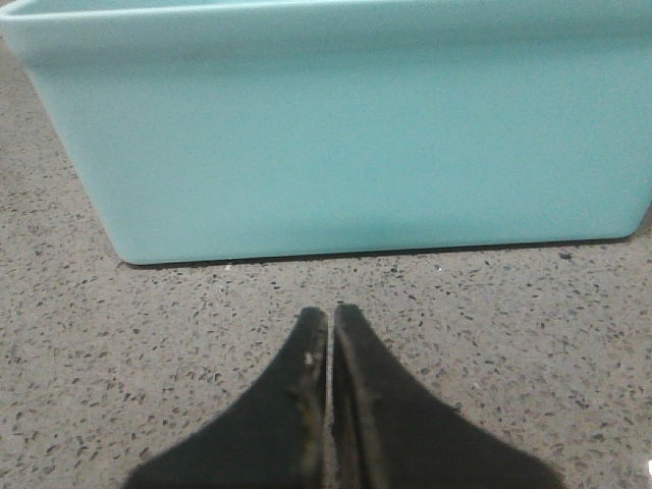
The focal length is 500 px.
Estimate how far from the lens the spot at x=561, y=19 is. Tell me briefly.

Looks like 0.152 metres.

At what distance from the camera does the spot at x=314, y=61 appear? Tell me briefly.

It's roughly 0.158 metres from the lens.

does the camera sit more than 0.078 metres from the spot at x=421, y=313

yes

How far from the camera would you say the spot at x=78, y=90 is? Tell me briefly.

It's roughly 0.161 metres from the lens.

